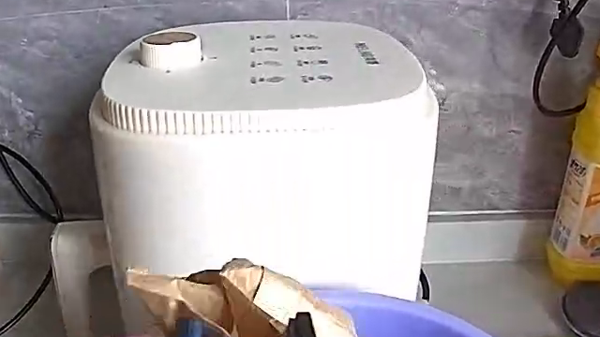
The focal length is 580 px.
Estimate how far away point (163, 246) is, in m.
0.30
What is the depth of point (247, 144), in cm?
27.0
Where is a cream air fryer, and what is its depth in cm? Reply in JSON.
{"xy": [282, 146], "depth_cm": 27.1}
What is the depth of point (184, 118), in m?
0.27
